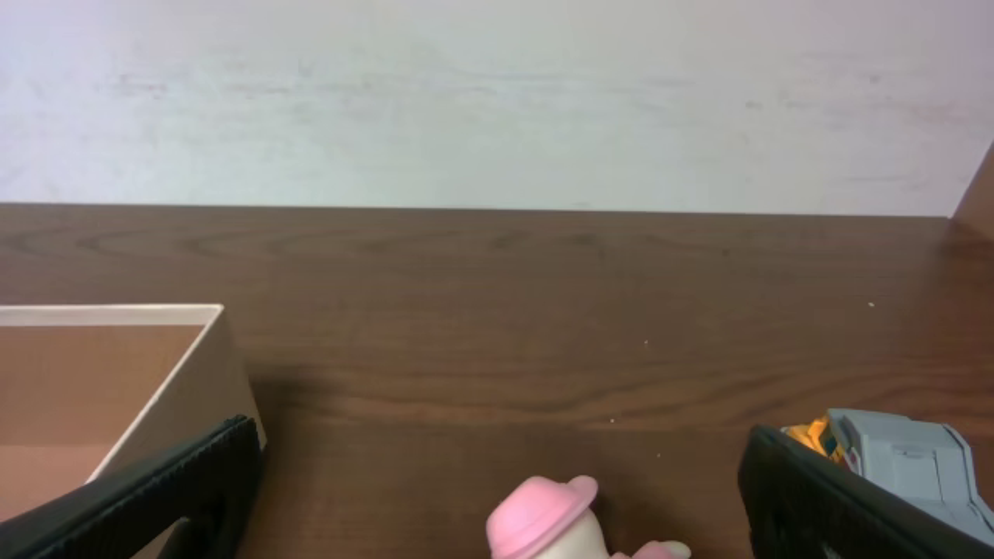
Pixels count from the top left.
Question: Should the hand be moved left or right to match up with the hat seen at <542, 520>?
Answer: right

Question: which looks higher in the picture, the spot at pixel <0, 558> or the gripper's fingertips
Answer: the gripper's fingertips

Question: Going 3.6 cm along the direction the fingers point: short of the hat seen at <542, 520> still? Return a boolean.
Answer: true

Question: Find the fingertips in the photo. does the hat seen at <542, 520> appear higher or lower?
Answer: lower

